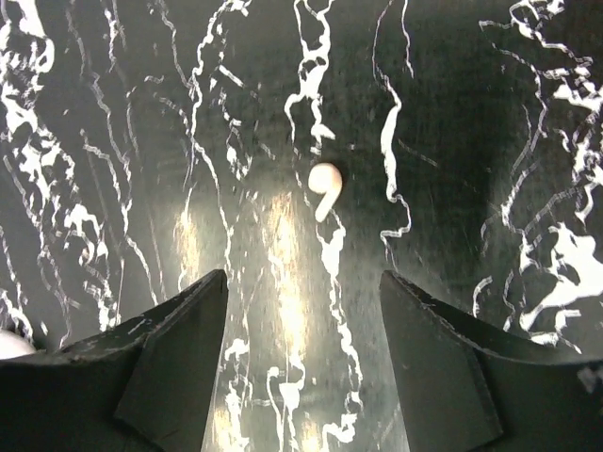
> Report the depth value at pixel (433, 73).
A) 18.0cm
B) 62.5cm
C) 116.3cm
D) 33.6cm
A)
> distance from camera to pixel (380, 376)?
A) 105.1cm
B) 49.2cm
C) 23.0cm
C)
> Distance from pixel (187, 242) to pixel (380, 376)?
A) 41.8cm
B) 15.2cm
C) 25.2cm
B)
